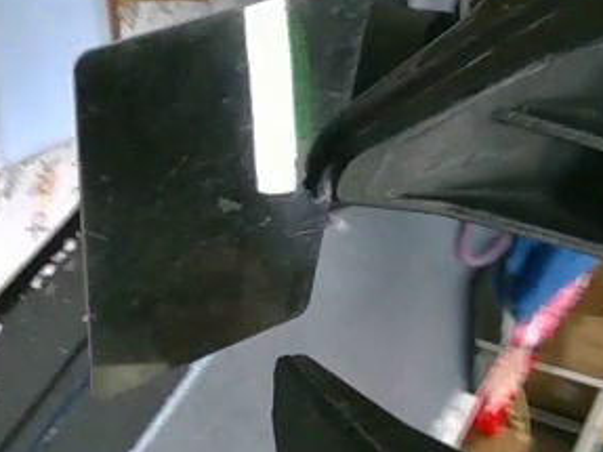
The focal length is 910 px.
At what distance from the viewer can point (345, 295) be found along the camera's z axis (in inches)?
23.76

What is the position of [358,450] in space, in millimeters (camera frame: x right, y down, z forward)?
(6, 25, 102)

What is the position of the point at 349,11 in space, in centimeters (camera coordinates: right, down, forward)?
(0.7, -3.6, 16.0)

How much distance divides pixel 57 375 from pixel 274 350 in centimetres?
18.8

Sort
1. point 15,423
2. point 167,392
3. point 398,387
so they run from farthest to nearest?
point 398,387
point 167,392
point 15,423

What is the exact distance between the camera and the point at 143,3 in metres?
0.35

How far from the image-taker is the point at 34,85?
298 mm

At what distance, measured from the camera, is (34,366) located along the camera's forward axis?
0.35 metres

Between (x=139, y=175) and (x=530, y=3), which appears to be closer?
(x=139, y=175)

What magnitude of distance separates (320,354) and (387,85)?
425 mm

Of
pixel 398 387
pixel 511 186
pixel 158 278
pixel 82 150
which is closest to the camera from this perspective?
pixel 82 150

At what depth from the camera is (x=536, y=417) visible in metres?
4.43

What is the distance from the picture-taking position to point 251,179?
169mm

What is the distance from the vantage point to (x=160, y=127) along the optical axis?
149 millimetres

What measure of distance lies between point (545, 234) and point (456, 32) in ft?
0.16

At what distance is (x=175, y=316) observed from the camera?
0.18 metres

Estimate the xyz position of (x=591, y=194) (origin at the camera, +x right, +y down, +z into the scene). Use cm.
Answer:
(6.1, -0.7, 21.3)

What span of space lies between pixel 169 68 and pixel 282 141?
0.103ft

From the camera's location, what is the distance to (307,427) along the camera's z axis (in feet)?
0.41

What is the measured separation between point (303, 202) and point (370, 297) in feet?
1.52

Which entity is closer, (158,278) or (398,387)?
(158,278)

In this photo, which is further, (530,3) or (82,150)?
(530,3)
